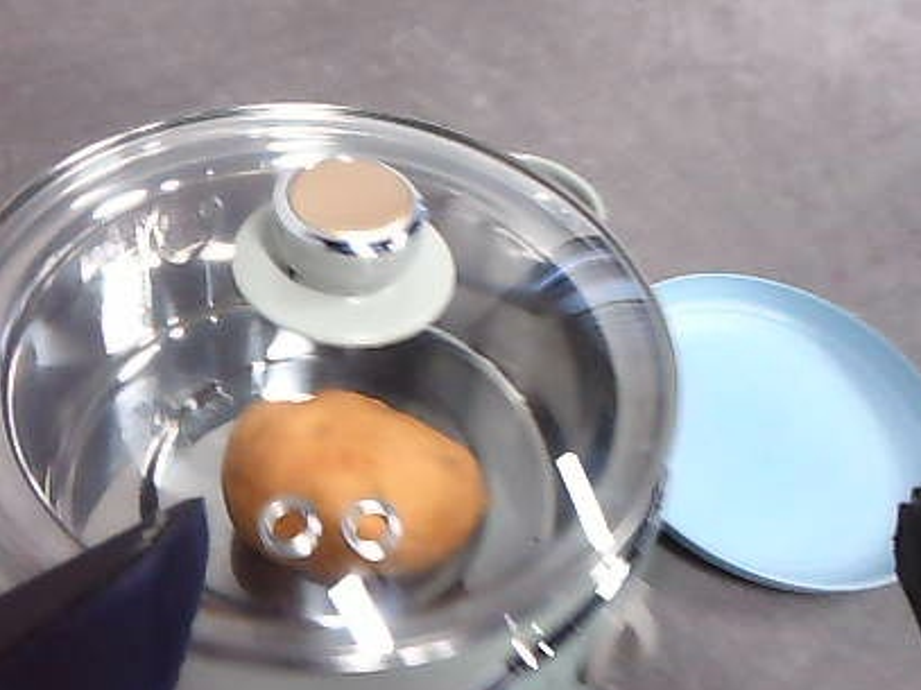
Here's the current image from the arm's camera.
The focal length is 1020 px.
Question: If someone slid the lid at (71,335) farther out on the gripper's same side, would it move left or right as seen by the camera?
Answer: left

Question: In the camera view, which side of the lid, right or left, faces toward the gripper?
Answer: right

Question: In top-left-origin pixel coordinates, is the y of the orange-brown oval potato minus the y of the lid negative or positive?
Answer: positive

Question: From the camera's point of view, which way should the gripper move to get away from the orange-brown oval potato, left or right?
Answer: right

